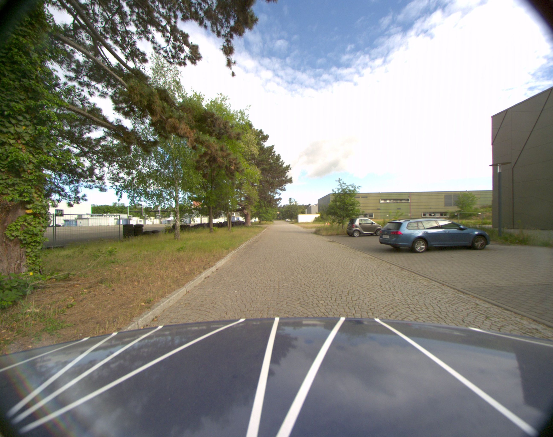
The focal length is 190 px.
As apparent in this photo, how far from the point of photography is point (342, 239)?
1579cm

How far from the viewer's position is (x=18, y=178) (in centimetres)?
301

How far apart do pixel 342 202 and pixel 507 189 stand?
1294cm

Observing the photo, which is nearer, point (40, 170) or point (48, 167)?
point (40, 170)

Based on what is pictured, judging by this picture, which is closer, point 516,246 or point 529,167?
point 516,246

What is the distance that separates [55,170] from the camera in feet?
11.1

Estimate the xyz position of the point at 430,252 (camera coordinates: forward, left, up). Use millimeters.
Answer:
(9008, -7079, -1500)

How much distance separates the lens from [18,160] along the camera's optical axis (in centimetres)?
302

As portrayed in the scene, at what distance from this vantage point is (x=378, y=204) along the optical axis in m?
70.5

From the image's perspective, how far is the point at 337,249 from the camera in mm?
10443

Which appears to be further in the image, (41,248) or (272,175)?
(272,175)

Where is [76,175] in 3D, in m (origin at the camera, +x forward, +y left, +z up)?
(3.63, 3.75, 0.85)

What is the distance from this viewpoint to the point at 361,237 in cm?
1607

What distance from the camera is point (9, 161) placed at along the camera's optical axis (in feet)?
9.50

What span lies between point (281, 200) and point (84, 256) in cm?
3080

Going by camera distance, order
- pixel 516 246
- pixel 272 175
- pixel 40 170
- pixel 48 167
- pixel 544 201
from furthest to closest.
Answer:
1. pixel 272 175
2. pixel 544 201
3. pixel 516 246
4. pixel 48 167
5. pixel 40 170

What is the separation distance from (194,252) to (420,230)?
932 cm

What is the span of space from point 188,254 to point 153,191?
8074 millimetres

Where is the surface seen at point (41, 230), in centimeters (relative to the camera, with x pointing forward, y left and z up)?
(344, 419, -17)

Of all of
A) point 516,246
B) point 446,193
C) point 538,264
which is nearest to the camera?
point 538,264

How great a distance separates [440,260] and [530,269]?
2.12m

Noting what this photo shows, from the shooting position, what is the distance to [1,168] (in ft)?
9.00

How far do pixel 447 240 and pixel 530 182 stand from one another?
45.2 feet
